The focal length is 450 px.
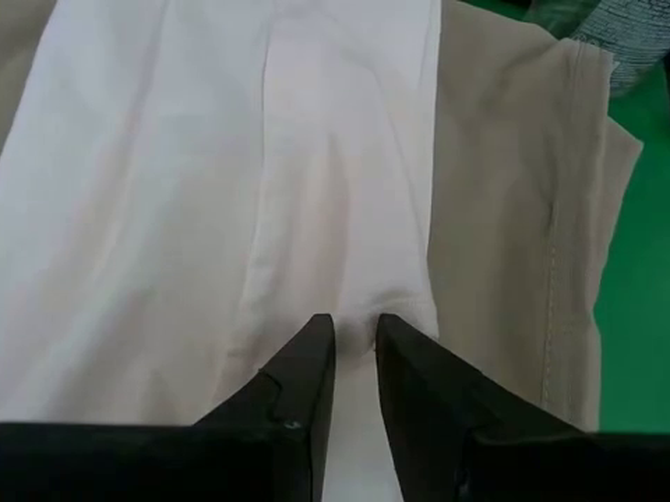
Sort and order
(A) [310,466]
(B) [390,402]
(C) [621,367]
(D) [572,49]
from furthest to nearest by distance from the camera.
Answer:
1. (C) [621,367]
2. (D) [572,49]
3. (B) [390,402]
4. (A) [310,466]

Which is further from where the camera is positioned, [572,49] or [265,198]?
[572,49]

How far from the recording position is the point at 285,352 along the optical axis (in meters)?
0.081

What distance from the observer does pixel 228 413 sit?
60mm

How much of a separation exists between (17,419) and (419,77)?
149mm

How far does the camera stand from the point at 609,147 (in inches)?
6.07

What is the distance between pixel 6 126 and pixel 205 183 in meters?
0.067

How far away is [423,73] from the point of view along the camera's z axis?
0.152 m

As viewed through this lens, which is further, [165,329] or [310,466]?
[165,329]

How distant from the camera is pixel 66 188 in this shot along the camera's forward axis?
120 millimetres

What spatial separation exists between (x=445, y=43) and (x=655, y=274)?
0.561 feet

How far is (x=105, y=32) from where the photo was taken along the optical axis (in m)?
0.132

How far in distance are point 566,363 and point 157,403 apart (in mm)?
110

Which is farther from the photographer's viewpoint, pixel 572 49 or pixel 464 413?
pixel 572 49

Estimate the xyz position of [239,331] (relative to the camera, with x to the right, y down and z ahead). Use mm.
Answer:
(-25, 21, 117)

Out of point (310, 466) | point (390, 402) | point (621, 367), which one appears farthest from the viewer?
point (621, 367)

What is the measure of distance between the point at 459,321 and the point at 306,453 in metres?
0.087

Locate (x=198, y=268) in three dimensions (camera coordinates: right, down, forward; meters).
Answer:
(-0.037, 0.005, 0.120)

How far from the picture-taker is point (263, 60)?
0.462 ft

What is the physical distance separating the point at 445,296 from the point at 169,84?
0.343 feet

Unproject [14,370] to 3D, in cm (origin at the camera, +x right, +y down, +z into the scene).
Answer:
(-7.6, 2.8, 10.1)

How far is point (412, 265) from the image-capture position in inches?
4.75

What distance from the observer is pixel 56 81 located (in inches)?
4.97
